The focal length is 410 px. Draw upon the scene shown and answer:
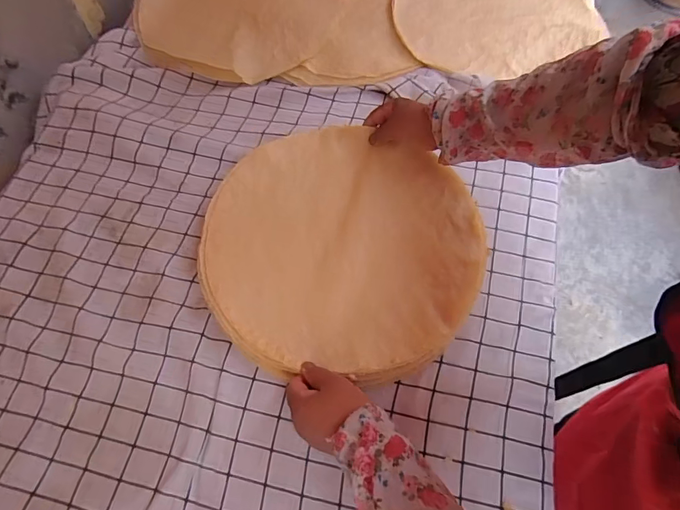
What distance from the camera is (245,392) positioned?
0.482 metres

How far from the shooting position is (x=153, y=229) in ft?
1.890

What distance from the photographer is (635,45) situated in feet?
1.087

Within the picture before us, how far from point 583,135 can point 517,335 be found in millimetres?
242

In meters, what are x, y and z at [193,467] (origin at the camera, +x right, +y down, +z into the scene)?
(-0.159, 0.231, 0.445)

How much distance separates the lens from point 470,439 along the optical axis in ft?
1.490

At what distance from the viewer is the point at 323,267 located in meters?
0.540

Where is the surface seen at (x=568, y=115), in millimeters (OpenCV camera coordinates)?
(217, -133, 390)

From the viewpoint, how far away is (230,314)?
48.5 centimetres

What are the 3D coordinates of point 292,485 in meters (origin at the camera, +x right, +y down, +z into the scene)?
(-0.051, 0.248, 0.440)

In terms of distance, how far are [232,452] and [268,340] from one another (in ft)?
0.416

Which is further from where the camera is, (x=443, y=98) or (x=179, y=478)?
(x=443, y=98)

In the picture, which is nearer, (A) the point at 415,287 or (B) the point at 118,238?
(A) the point at 415,287

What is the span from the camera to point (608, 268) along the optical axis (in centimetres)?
136.7

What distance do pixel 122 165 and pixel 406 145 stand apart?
428 mm

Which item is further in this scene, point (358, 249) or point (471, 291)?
point (358, 249)

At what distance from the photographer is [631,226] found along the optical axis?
1.494 meters

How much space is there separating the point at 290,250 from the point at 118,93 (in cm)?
41.7

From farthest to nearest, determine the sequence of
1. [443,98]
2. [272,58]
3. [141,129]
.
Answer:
[272,58] > [141,129] > [443,98]

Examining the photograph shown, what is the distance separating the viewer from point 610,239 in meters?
1.416

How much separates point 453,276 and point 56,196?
1.909ft

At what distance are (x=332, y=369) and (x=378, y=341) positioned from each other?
2.48 inches

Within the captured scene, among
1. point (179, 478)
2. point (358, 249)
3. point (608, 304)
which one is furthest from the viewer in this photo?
point (608, 304)
